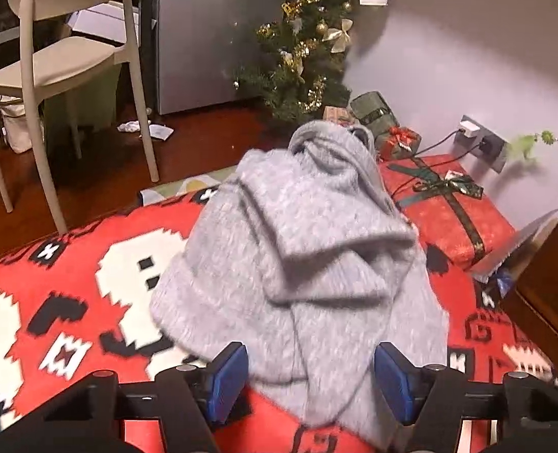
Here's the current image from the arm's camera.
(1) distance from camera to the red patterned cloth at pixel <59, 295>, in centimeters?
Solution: 20.8
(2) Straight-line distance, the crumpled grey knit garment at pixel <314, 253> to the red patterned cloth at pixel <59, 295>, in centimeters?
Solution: 16.6
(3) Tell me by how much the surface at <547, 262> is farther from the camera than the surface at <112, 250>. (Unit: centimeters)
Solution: 26.1
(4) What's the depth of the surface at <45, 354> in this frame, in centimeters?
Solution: 17.7
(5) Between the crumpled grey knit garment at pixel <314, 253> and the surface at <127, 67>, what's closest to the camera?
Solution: crumpled grey knit garment at pixel <314, 253>
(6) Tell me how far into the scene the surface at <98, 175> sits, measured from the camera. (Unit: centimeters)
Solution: 112.5
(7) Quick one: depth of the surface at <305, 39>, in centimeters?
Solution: 116.0
